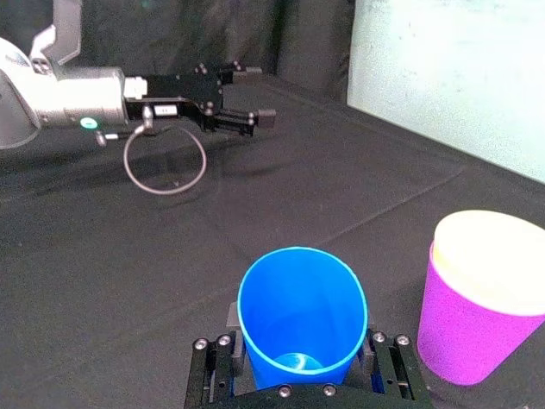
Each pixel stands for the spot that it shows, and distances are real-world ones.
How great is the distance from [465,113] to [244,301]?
73.7cm

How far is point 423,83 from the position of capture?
78.3cm

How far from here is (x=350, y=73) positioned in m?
0.987

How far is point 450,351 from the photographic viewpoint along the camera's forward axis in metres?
0.188

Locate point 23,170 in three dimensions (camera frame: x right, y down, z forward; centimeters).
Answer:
(-33.2, -4.5, 45.5)

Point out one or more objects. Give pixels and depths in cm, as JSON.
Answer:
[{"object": "blue cup", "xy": [300, 316], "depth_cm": 19.1}]

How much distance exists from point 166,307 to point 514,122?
69.9 centimetres

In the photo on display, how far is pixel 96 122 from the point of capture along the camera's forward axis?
1.098 feet

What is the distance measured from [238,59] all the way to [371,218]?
613 millimetres

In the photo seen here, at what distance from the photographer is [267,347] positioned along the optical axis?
0.649 feet

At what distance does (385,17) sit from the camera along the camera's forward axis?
2.695 feet

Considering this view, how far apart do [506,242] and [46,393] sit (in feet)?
0.932

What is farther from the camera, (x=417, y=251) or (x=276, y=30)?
(x=276, y=30)

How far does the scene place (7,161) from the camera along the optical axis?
47.8 cm

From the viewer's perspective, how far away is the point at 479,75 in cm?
66.7

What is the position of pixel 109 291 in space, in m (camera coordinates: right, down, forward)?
(-0.134, 0.071, 0.278)

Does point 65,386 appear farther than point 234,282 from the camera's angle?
No

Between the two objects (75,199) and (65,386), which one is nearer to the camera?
(65,386)
